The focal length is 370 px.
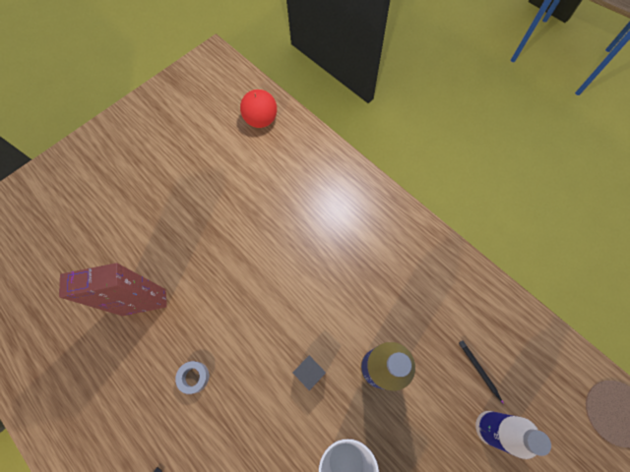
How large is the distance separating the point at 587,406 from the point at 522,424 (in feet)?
0.68

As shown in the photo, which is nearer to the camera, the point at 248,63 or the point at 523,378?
the point at 523,378

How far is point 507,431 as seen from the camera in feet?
1.75

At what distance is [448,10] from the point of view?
7.289 ft

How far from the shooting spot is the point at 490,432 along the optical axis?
22.79 inches

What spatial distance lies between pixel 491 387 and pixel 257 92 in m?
0.74

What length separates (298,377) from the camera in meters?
0.64

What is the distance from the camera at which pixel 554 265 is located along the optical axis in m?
1.65

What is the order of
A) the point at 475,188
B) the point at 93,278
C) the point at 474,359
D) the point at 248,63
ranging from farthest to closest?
the point at 475,188 > the point at 248,63 > the point at 474,359 > the point at 93,278

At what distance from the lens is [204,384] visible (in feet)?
2.17

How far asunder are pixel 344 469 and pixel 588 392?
44.6 centimetres

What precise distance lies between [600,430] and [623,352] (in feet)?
3.90

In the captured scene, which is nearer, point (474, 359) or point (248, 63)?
point (474, 359)

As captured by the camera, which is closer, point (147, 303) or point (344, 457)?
point (344, 457)

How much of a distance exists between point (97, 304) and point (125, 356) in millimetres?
136

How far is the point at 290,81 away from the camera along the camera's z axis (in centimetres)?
206.7

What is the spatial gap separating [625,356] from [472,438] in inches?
52.53

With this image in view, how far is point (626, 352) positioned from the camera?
1.51 meters

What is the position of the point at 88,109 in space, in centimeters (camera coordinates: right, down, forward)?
(-124.5, -69.4, 204.0)

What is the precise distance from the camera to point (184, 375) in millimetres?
673

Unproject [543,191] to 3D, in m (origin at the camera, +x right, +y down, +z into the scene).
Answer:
(1.097, -0.215, 1.782)

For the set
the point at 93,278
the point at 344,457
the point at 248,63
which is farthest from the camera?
the point at 248,63

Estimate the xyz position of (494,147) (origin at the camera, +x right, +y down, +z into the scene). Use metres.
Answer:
(0.906, -0.445, 1.875)
